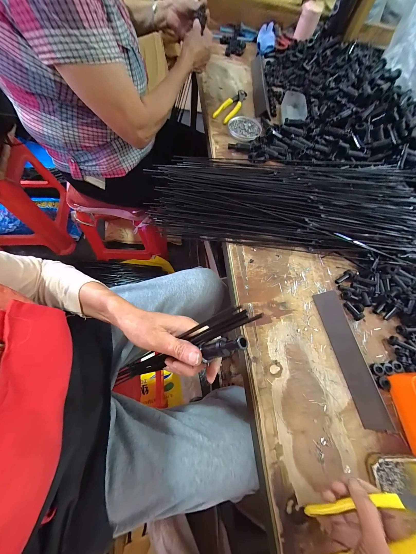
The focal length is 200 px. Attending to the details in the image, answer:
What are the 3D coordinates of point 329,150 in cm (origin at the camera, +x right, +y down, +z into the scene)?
(32.5, -33.9, 52.5)

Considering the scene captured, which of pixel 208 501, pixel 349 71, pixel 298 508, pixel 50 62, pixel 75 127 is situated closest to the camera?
pixel 298 508

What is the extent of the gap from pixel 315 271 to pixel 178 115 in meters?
0.73

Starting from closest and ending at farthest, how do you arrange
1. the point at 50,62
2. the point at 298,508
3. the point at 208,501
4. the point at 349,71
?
1. the point at 298,508
2. the point at 208,501
3. the point at 50,62
4. the point at 349,71

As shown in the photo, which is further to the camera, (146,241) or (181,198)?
(146,241)

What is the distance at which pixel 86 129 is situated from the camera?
1.699ft

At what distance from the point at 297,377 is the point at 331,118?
64.7cm

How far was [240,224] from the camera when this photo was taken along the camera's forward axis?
0.41 metres

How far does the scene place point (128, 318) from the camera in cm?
24.8

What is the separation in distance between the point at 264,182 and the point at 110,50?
15.85 inches

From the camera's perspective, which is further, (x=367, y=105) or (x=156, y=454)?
(x=367, y=105)

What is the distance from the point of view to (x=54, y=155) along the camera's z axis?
570mm

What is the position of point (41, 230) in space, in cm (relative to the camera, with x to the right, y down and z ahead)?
(-82.8, -23.2, 97.7)

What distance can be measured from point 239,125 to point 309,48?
0.47 metres

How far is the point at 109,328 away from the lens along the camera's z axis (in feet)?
1.36

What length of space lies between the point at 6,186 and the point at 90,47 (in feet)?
2.27

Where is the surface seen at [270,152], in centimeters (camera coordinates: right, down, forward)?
(16.1, -32.0, 50.4)

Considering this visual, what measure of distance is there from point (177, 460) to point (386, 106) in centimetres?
94.0

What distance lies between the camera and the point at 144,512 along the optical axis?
306 mm

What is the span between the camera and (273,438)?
287 mm

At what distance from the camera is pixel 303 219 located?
398 millimetres

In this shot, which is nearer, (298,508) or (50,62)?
(298,508)

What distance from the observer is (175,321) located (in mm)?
243
